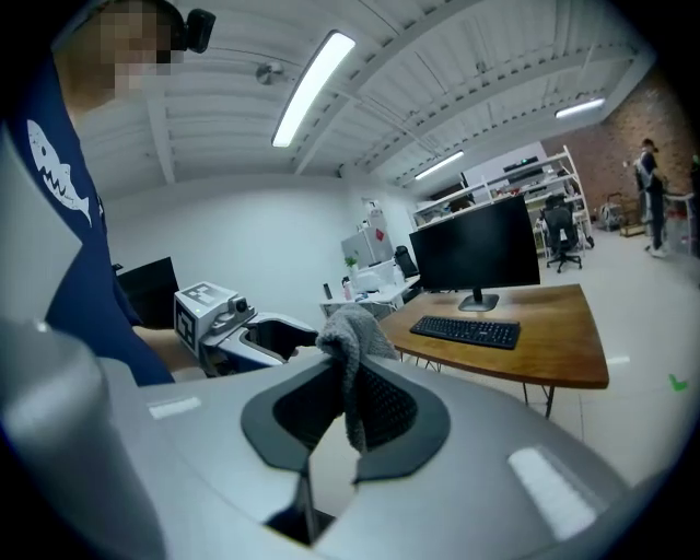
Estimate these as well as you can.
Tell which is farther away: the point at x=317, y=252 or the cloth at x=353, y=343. The point at x=317, y=252
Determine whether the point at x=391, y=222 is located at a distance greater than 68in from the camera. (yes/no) Yes
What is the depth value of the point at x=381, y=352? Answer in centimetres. 11.3cm
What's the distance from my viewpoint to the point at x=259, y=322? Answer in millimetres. 219mm
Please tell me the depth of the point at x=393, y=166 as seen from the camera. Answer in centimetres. 324.3cm
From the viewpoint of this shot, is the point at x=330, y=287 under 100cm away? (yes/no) No
